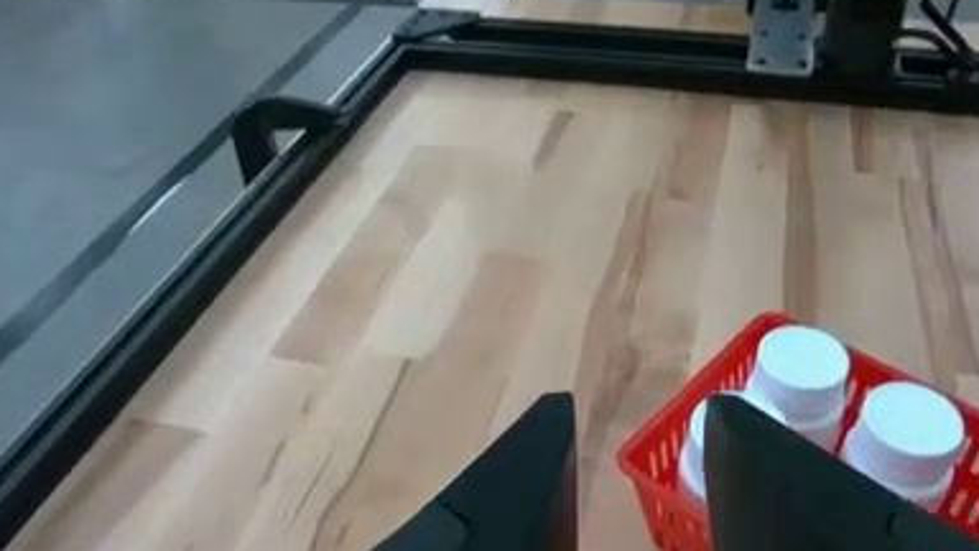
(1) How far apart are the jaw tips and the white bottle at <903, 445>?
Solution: 21.5 cm
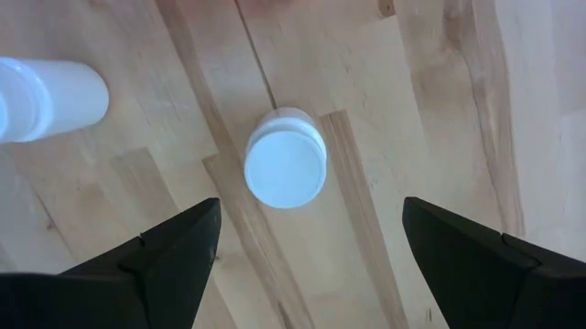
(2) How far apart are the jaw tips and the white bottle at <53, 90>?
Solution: 14.1 cm
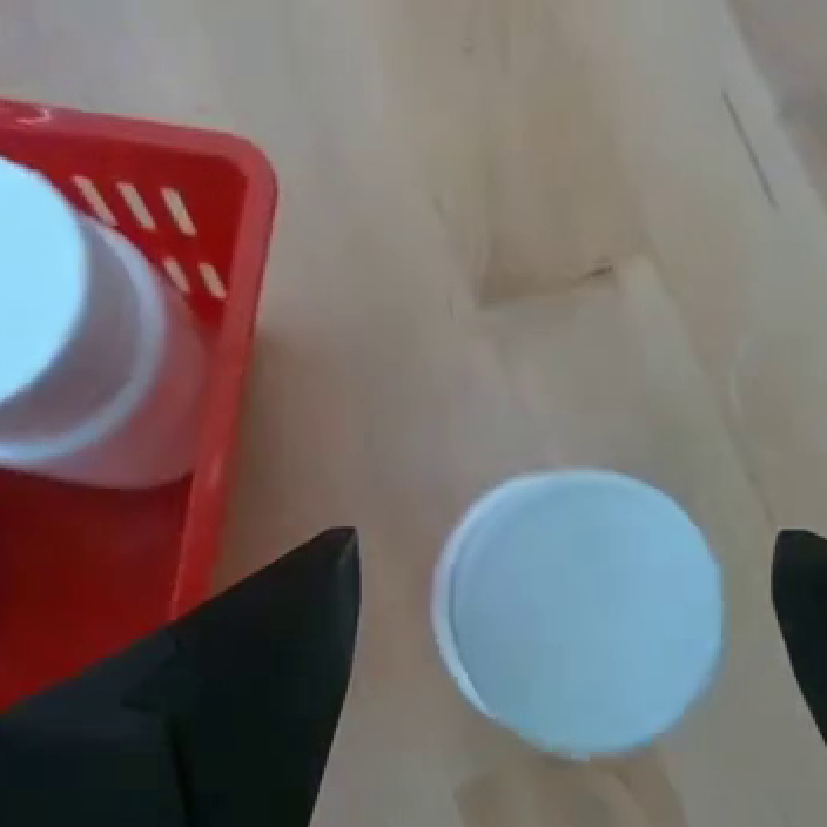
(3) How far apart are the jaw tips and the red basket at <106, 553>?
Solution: 10.4 cm
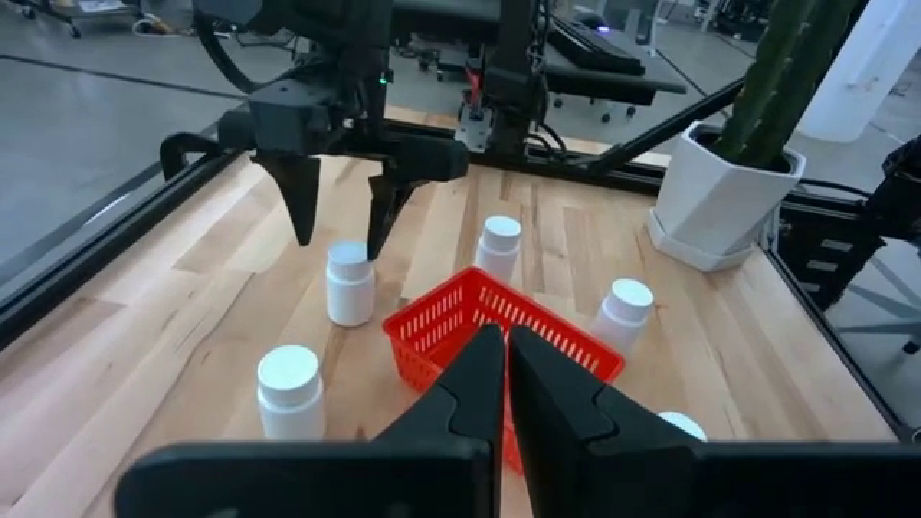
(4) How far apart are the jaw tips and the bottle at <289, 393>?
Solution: 21.0 cm
